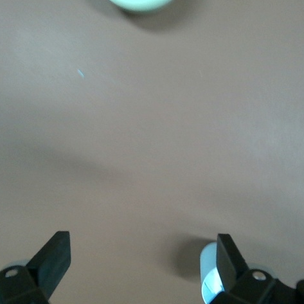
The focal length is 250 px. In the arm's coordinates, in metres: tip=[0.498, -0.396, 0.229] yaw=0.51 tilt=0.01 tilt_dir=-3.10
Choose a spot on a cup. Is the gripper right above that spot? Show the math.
Cup: at (209, 273)
Going straight down, the gripper lands at: (155, 179)
Gap right in the image ≈ 0.070 m
Gap up in the image ≈ -0.107 m
Image right, in the arm's axes = (cos(yaw), sin(yaw)) = (cos(0.51), sin(0.51)) = (0.873, 0.488)
Image up, in the arm's axes = (-sin(yaw), cos(yaw)) = (-0.488, 0.873)
Move = gap right * image right + gap up * image up = 0.070 * (0.873, 0.488) + (-0.107) * (-0.488, 0.873) = (0.113, -0.059) m
New position = tip + move = (0.498, -0.396) + (0.113, -0.059) = (0.611, -0.455) m
Length of the move = sqrt(0.113^2 + (-0.059)^2) = 0.127 m
Lined up (within 0.02 m)? 0.127 >= 0.02, so no
